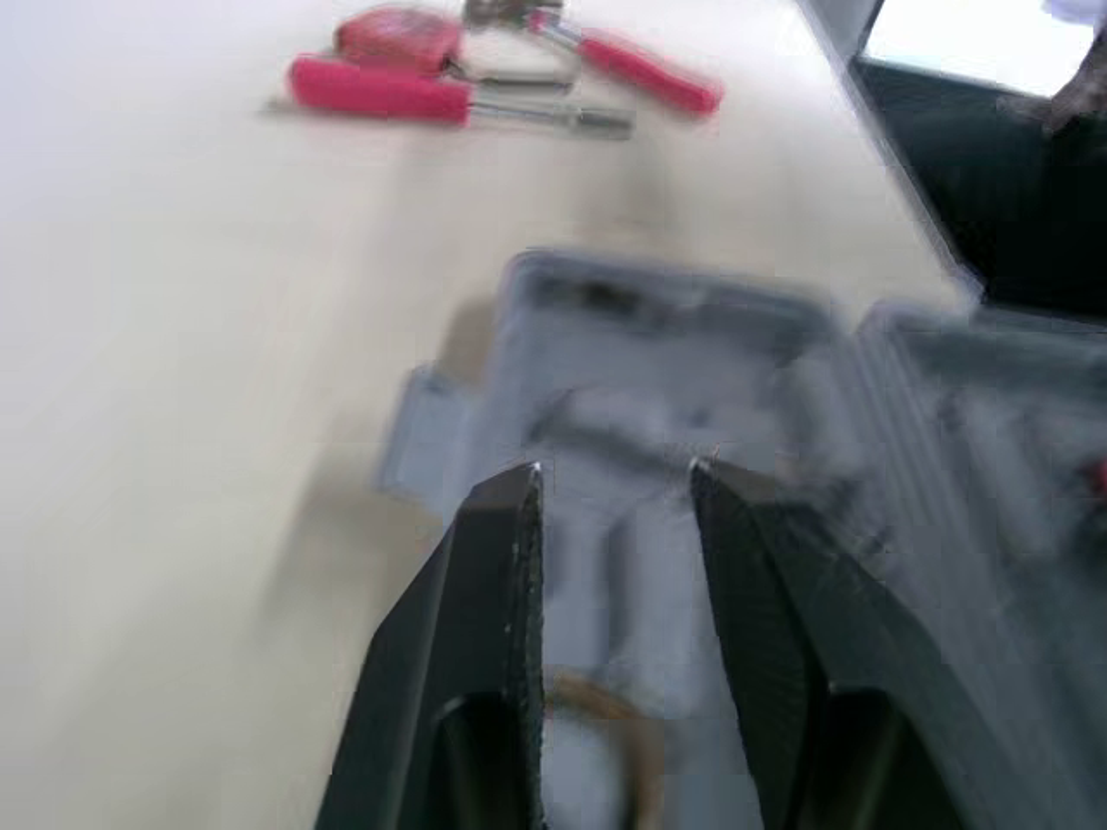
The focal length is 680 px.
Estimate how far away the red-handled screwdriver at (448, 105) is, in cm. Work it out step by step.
Real span ≈ 17.1 cm
Edge pixels: (287, 77), (623, 137)
Span in the image = √((623 − 287)² + (137 − 77)²) = 341 px
Depth = focal length × real span / span in the image = 680 × 17.1 / 341 = 34.1 cm
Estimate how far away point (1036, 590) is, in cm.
17.3
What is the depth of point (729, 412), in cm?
20.5
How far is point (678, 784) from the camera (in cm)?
13.2
